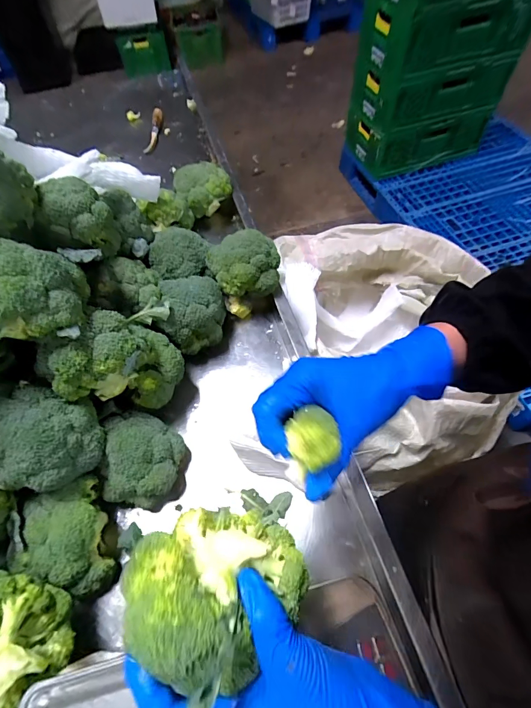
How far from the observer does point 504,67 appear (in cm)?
184.2

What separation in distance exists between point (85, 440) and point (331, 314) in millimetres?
727

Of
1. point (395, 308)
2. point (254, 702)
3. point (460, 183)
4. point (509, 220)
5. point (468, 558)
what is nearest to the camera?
point (254, 702)

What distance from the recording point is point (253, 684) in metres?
0.208

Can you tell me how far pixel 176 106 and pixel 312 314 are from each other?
0.818 m

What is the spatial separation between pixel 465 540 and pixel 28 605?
1.408 ft

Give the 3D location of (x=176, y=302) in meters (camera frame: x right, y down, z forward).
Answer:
(-0.138, -0.079, 0.541)

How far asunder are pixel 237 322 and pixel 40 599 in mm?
454

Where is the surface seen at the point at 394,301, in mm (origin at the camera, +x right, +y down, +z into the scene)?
(333, -134, 906)

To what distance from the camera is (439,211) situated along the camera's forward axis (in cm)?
183.3

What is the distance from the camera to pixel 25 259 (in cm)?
36.0

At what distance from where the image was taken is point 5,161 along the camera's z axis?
40.1 centimetres

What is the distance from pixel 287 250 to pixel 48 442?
71.4cm

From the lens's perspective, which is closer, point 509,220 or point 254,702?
point 254,702

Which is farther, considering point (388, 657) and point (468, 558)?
point (388, 657)

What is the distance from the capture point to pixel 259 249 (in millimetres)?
582

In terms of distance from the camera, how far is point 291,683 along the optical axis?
197mm

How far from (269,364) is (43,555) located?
394mm

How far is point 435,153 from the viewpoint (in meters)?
2.005

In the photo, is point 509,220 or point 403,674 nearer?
point 403,674

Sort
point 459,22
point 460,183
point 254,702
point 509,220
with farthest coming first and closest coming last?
1. point 460,183
2. point 509,220
3. point 459,22
4. point 254,702

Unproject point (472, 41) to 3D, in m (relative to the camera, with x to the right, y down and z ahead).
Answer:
(0.922, -1.391, 1.567)

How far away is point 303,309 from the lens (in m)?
0.759
